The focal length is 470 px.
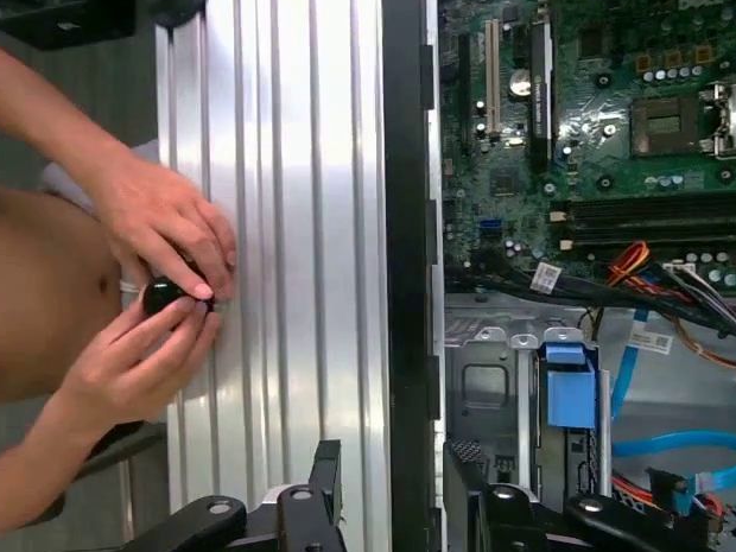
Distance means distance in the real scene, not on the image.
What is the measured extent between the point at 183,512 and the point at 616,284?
0.276 meters

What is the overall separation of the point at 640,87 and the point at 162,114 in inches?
17.20

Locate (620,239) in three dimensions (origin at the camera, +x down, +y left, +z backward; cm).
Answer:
(-2.6, -17.8, -33.1)

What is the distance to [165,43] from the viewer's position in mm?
484

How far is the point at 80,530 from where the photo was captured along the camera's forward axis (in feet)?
5.198

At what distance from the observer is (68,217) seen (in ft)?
2.260

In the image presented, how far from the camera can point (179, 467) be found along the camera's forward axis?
0.484 meters

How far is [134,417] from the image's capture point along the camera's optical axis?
43.4 cm

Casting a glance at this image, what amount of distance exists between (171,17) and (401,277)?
0.416 metres

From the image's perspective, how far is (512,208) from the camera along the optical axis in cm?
36.4

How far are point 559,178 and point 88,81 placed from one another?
172.0 cm

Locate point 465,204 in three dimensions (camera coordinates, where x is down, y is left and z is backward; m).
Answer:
(-0.056, -0.078, -0.374)

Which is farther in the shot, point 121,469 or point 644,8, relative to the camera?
point 121,469

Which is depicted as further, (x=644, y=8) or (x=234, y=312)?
(x=234, y=312)

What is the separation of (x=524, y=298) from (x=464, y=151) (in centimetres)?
13.2

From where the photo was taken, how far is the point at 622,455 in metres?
0.265

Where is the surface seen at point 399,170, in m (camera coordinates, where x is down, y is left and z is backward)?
(-0.051, -0.015, -0.230)

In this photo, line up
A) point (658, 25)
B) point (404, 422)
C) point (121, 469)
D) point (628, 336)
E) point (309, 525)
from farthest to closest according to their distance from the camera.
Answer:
point (121, 469) > point (658, 25) > point (628, 336) > point (404, 422) > point (309, 525)

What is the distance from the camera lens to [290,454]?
1.467ft

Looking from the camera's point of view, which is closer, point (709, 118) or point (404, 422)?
point (404, 422)

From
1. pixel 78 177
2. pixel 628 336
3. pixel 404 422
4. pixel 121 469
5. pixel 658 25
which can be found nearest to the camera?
pixel 404 422

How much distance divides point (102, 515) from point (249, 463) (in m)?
1.472

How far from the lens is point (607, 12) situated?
13.50 inches
